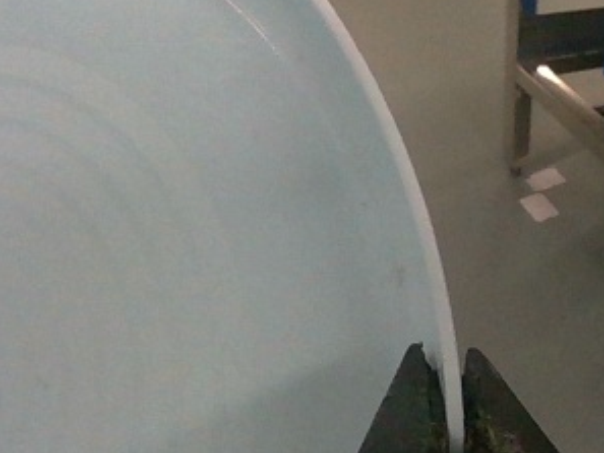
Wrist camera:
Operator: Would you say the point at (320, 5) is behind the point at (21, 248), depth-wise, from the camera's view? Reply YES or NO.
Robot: NO.
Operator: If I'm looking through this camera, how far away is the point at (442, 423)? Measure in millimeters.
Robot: 83
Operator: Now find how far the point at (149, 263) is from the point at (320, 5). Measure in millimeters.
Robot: 51
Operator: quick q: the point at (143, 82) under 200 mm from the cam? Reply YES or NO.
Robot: YES.
